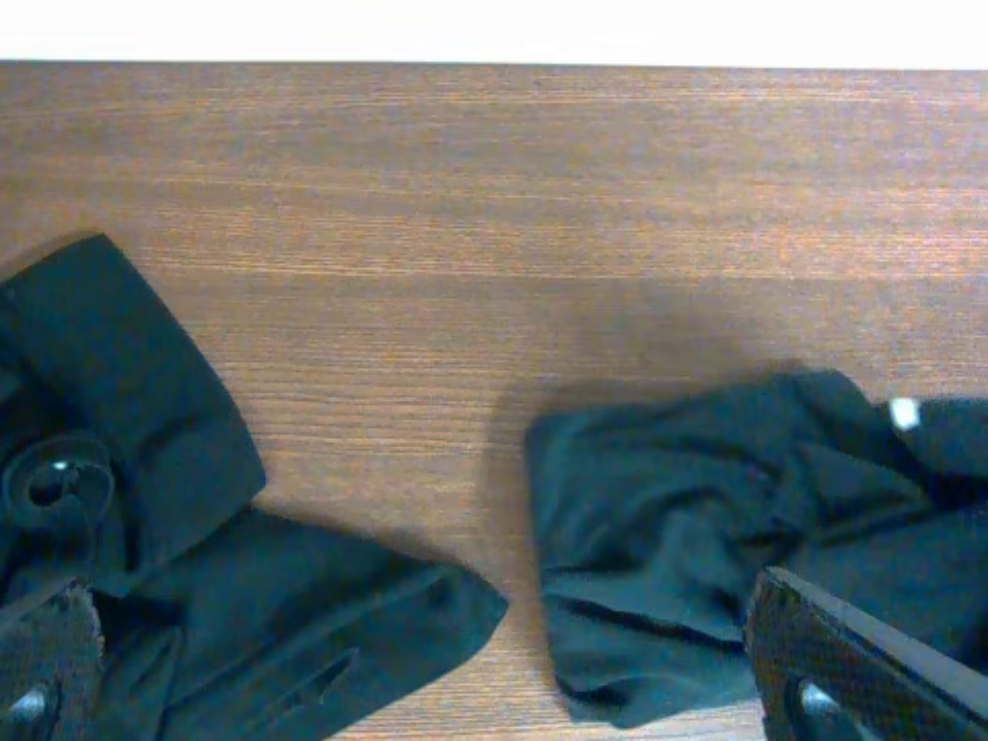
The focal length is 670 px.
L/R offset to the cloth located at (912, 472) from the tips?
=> Right by 24.0 cm.
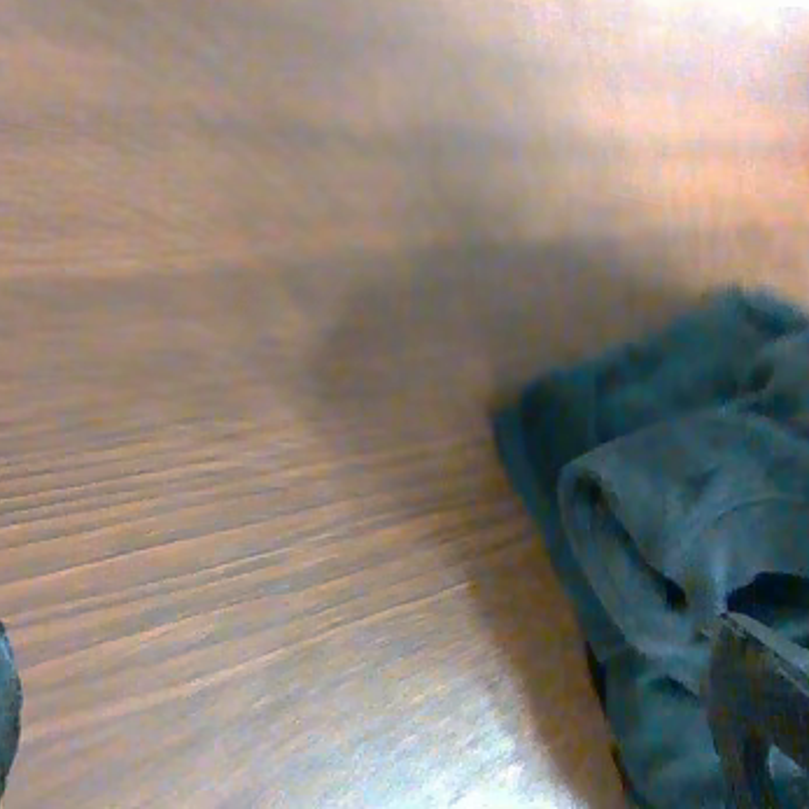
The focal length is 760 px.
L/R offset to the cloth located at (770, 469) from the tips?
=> Right by 12.3 cm.
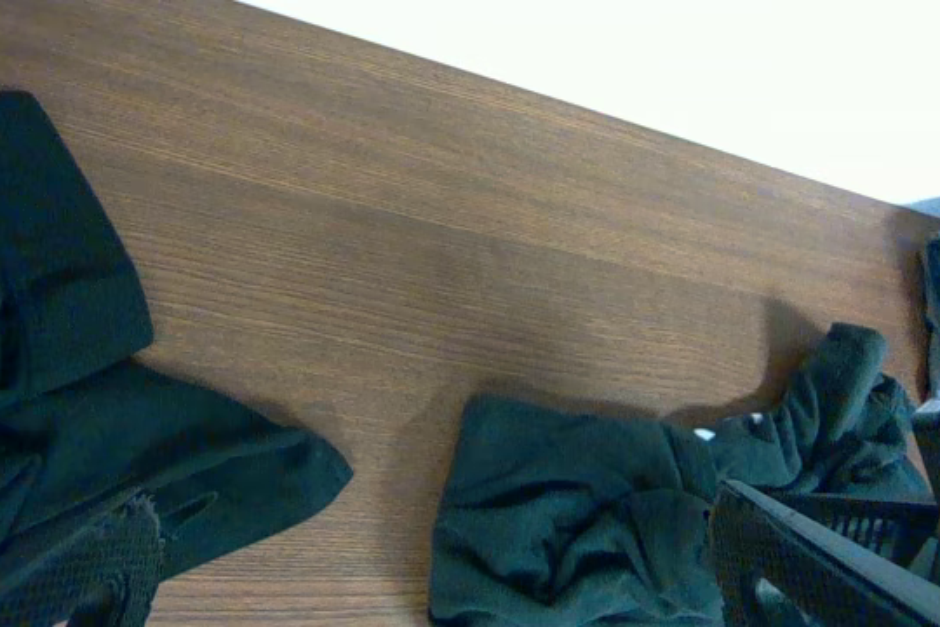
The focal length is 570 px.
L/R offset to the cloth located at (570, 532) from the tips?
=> Right by 8.0 cm.
